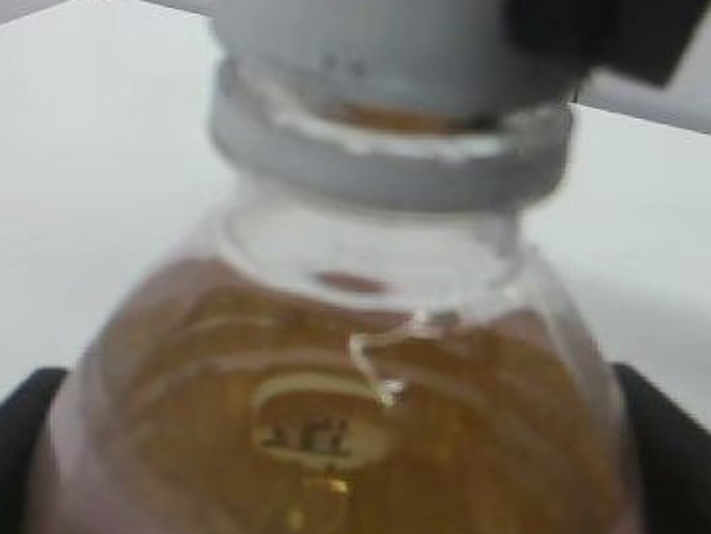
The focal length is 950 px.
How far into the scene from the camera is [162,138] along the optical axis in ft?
1.68

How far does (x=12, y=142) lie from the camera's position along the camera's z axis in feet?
1.60

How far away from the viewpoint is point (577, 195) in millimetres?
492

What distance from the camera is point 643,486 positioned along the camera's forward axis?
0.10m

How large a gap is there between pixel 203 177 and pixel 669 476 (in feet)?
1.31

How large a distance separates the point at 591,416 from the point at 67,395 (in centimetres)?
6.1

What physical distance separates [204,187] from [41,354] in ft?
0.48

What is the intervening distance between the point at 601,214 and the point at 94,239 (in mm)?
243

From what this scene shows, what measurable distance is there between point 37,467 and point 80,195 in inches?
14.32

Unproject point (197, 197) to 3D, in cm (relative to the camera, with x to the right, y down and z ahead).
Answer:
(-7.7, -3.4, 45.8)

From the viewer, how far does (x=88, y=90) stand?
55.8 centimetres

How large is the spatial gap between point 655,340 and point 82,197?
0.854ft

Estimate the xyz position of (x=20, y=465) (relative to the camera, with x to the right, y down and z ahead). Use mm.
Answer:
(-34, 20, 98)

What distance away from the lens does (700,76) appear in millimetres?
586

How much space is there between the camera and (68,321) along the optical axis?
1.193 ft

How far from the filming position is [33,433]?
10.2 centimetres

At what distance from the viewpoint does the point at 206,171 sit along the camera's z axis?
0.48 m

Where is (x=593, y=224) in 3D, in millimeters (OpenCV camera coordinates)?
(114, -21, 467)
